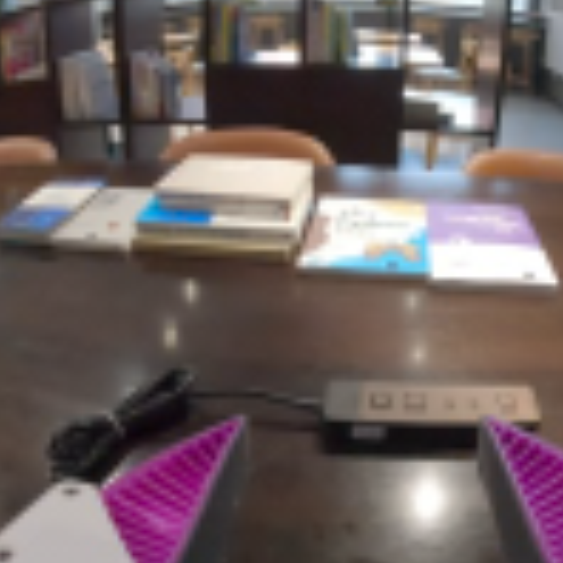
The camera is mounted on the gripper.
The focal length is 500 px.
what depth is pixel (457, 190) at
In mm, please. Roughly 958 mm
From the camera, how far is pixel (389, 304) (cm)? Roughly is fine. Roughly 66 cm
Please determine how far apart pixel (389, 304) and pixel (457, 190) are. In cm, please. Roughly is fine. Roughly 43 cm
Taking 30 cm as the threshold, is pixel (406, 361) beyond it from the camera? Yes
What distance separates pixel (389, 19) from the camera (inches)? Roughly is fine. Roughly 195 in
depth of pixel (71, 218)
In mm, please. Roughly 887 mm
